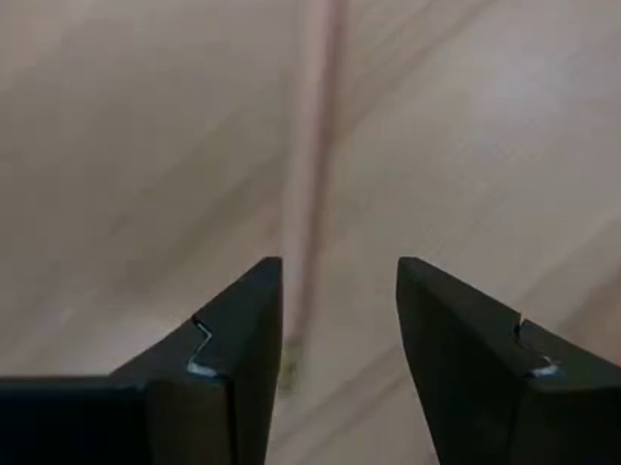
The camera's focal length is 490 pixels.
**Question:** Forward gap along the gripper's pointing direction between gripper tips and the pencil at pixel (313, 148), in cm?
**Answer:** 3.5 cm

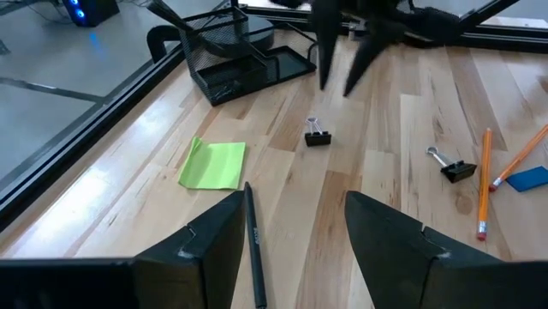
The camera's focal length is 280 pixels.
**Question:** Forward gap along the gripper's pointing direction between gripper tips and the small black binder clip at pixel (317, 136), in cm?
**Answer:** 26.2 cm

